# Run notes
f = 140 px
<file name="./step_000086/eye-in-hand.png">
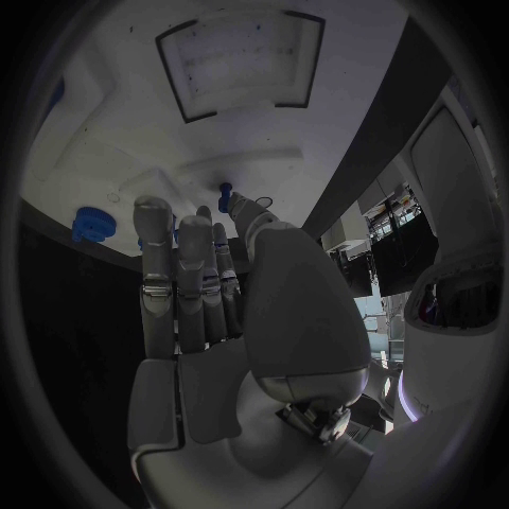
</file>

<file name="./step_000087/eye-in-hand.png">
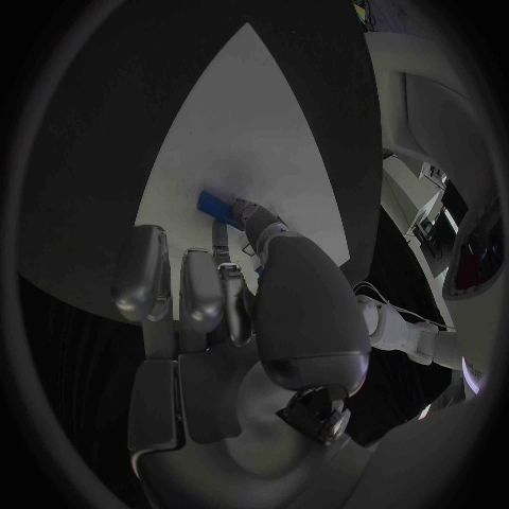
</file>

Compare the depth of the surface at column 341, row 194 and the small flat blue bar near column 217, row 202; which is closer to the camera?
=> the small flat blue bar near column 217, row 202
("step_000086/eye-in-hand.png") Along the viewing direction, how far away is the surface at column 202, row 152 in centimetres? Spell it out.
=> ten centimetres
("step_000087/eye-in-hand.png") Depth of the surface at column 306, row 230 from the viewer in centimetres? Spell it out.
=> twenty-one centimetres
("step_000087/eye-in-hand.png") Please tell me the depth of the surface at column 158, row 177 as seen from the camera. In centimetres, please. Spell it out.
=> eleven centimetres
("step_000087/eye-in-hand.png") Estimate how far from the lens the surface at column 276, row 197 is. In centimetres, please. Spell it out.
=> sixteen centimetres
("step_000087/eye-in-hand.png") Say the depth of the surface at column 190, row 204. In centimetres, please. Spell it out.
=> thirteen centimetres
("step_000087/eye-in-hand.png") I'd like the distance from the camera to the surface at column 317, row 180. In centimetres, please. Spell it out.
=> fifteen centimetres
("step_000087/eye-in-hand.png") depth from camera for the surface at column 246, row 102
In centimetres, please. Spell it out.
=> nine centimetres
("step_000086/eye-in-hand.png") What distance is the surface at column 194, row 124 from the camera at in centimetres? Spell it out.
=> eight centimetres
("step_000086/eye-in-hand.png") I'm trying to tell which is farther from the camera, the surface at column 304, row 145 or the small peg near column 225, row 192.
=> the small peg near column 225, row 192
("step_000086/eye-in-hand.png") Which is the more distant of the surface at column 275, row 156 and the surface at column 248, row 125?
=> the surface at column 275, row 156
